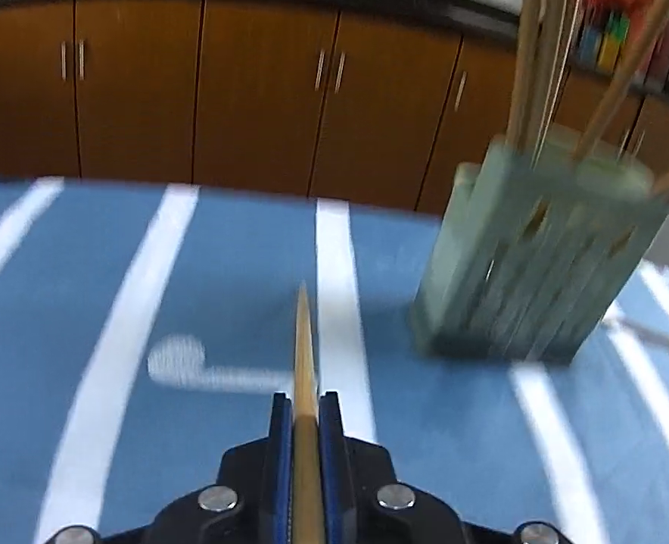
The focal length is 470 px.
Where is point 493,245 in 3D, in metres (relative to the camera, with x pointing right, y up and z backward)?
(0.085, 0.015, -0.239)

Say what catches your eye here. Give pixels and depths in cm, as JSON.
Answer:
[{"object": "pale green slotted utensil holder", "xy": [530, 270], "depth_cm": 25.2}, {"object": "wooden chopstick", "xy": [305, 407], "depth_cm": 12.4}]

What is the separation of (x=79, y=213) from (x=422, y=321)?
0.283 meters

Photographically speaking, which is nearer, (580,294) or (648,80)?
(580,294)

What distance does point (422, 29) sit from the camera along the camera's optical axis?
1.216 metres

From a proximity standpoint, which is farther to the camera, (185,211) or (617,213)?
(185,211)

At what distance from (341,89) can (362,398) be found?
121.8 centimetres

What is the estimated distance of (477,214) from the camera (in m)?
0.235

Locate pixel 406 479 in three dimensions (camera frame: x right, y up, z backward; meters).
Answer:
(0.037, -0.104, -0.217)

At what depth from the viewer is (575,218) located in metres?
0.229

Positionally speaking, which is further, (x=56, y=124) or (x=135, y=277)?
(x=56, y=124)

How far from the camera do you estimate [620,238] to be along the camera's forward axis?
23.9 centimetres

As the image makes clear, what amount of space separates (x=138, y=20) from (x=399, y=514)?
1374mm

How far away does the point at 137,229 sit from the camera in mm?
338

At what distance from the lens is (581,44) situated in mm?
1640

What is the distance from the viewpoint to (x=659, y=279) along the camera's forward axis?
46.9 centimetres

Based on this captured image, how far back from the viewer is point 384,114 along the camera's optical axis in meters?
1.373

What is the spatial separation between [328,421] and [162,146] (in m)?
1.404
